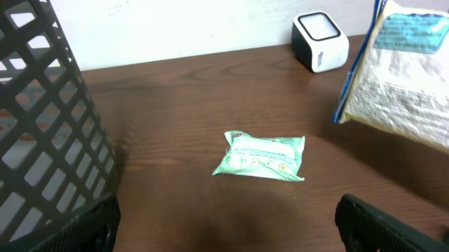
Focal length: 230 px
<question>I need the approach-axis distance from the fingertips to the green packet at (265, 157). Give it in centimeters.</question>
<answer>19.4cm in the pointing direction.</answer>
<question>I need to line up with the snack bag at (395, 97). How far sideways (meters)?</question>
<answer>Something like 0.161m right.</answer>
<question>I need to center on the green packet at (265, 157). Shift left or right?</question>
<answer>Right, I think.</answer>
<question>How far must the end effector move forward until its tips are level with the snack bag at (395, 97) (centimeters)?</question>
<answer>The snack bag at (395, 97): 13.4cm.</answer>
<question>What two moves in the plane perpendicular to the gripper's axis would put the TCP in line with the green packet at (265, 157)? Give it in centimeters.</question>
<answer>Move the gripper 5.5cm right and 10.6cm down.</answer>
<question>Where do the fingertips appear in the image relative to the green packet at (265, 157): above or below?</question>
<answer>The fingertips appear below the green packet at (265, 157) in the image.</answer>
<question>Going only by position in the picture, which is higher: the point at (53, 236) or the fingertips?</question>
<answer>In the picture, the fingertips appear higher than the point at (53, 236).</answer>
